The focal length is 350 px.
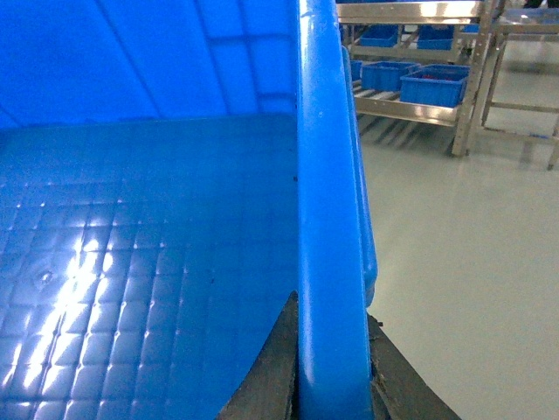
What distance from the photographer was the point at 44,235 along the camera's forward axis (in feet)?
0.951

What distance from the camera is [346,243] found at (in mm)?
89

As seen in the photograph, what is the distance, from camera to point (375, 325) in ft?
0.276

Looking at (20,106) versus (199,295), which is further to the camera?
(20,106)

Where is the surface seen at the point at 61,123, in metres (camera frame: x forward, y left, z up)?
(0.334, 0.213, 0.090)

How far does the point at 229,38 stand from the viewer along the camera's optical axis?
24.7cm

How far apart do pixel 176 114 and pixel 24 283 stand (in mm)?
185

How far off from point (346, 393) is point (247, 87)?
0.266 meters

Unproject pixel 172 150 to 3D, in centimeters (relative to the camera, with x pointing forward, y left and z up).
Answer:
(31.3, 10.0, 6.1)

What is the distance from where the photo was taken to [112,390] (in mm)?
227

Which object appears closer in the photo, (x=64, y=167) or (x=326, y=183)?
(x=326, y=183)

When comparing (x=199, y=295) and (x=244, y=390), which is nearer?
(x=244, y=390)

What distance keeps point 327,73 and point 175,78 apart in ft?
0.658

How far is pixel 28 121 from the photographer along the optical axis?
336 mm

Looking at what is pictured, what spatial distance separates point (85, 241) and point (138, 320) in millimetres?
88

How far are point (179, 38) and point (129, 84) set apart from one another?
6.7 centimetres

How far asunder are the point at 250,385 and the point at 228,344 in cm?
17.4

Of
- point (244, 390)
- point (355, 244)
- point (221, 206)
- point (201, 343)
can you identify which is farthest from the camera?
point (221, 206)

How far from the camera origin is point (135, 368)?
231 millimetres

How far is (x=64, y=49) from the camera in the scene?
271 mm

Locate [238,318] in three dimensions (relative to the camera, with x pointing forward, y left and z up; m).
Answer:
(0.240, 0.032, -0.069)

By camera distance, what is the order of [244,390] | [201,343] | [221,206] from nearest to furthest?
[244,390]
[201,343]
[221,206]

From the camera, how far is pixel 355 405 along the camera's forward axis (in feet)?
0.230
